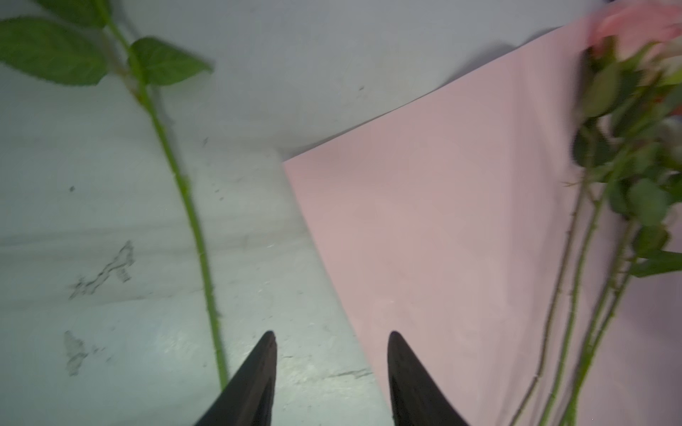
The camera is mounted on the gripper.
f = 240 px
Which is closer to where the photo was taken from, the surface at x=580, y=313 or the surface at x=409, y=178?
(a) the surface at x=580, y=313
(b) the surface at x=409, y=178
b
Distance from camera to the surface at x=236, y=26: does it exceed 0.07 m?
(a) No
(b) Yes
b
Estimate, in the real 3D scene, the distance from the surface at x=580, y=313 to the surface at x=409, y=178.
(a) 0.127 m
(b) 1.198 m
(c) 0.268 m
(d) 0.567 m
c
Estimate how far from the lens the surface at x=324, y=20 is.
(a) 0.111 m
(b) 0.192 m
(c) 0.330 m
b
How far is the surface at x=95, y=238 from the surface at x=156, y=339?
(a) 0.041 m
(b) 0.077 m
b
